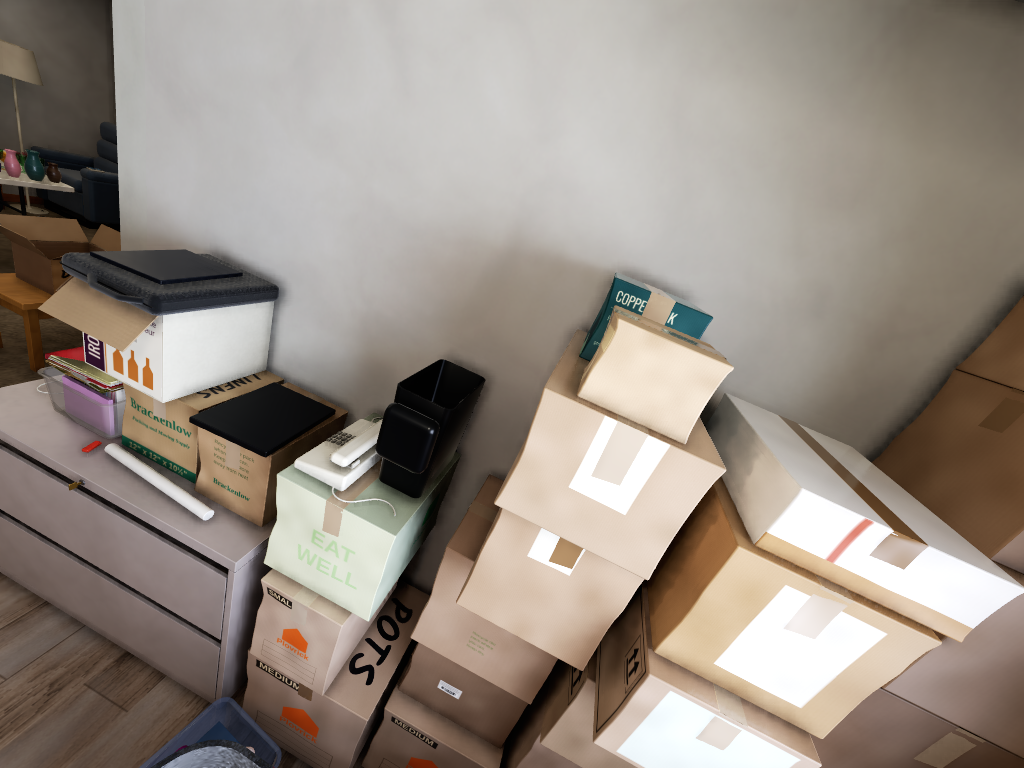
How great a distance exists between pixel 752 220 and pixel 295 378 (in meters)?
1.460

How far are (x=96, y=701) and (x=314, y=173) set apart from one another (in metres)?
1.798

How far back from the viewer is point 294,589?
1042 mm

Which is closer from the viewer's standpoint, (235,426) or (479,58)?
(479,58)

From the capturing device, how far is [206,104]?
115.4 cm

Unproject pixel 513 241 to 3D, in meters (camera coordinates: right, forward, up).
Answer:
(0.004, 1.048, 0.386)

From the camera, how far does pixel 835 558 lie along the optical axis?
589mm

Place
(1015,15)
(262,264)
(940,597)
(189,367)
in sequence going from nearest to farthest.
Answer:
(940,597)
(1015,15)
(189,367)
(262,264)

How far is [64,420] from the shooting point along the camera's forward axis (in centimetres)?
124.7

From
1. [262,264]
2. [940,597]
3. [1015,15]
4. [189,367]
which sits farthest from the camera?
[262,264]

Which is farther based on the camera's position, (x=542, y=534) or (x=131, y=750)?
(x=131, y=750)

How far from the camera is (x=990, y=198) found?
785 millimetres

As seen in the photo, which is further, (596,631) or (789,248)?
(789,248)

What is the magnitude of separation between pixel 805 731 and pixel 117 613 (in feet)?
6.367

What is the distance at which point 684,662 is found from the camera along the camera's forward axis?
689mm

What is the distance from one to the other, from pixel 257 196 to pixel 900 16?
1.605m

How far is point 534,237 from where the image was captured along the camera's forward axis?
1.031 metres

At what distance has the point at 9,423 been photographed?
3.841 ft

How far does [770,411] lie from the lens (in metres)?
1.013

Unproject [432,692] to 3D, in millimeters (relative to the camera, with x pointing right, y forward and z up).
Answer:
(-247, 1204, -959)

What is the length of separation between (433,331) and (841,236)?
1.043m

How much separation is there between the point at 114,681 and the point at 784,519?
2.035 m

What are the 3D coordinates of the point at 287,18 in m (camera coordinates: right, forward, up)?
(-0.593, 1.023, 0.965)
